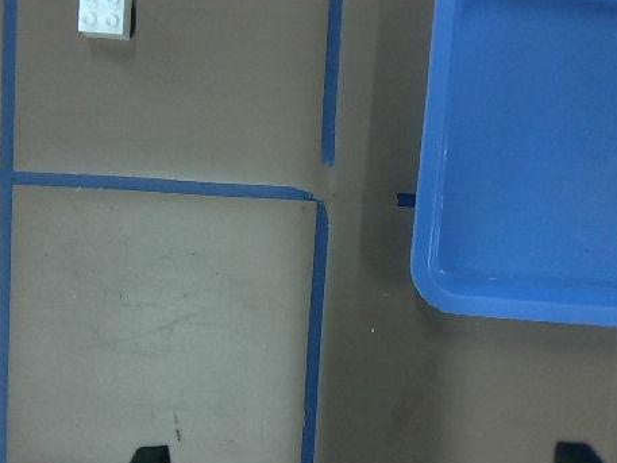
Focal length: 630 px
I'd like the distance from the camera to point column 482, row 91. Use mm. Use a full sentence. The depth at point column 482, row 91 is 466 millimeters.
What's the z-distance of point column 68, row 149 from the camera (mm)? Use a full sentence. Relative to the camera, point column 68, row 149 sits at a depth of 473 millimeters.
Let me know the depth of the tray located at column 597, row 130. Use mm. Use a full sentence. The photo places the tray located at column 597, row 130 at a depth of 469 millimeters.
Less than 300 millimeters from the camera: is that where point column 223, row 432 is? Write 1 for yes and 0 for no. 0
At what distance from the camera does point column 274, row 358 appear (mm)? Use a full sentence. Point column 274, row 358 has a depth from the camera of 488 millimeters.
Report the depth value at point column 20, row 432. Use mm. Use a full sentence. From where the picture was taken, point column 20, row 432 is about 494 millimeters away.
How far from the camera would you say point column 493, row 265 is (mm)? Use a full sentence. The depth at point column 493, row 265 is 479 millimeters.
Distance of point column 466, row 460 from camera < 300 millimeters? Write 1 for yes and 0 for no. 0
